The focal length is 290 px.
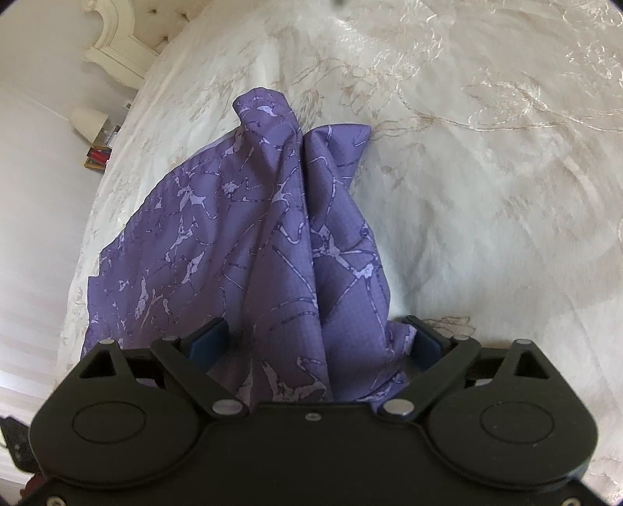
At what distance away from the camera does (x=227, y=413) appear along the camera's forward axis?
5.5 centimetres

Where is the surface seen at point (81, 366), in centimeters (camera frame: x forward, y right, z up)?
(6.4, -7.3, -3.3)

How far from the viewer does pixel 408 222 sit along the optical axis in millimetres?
145

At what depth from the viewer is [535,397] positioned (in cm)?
4.9

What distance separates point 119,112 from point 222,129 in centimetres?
157.5

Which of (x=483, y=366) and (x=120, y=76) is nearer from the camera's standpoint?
(x=483, y=366)

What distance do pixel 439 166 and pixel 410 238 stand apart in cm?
4.3

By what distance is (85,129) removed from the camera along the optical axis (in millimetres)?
1122

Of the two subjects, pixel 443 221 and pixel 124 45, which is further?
pixel 124 45

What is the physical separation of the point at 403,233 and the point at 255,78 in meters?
0.316

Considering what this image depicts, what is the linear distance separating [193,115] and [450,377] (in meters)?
0.509

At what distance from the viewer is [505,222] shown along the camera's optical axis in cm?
10.9

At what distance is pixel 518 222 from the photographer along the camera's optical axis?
10.5 centimetres

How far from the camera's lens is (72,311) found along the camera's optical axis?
0.538 metres

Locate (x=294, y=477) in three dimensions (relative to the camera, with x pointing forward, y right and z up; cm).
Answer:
(3.9, -0.3, -3.6)

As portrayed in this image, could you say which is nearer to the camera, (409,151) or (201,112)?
(409,151)

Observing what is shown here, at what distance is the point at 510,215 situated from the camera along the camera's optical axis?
0.353 feet

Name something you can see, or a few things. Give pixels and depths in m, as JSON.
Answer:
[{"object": "bed", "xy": [487, 175], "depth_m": 0.118}, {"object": "white-shaded lamp", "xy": [88, 121], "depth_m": 1.114}]
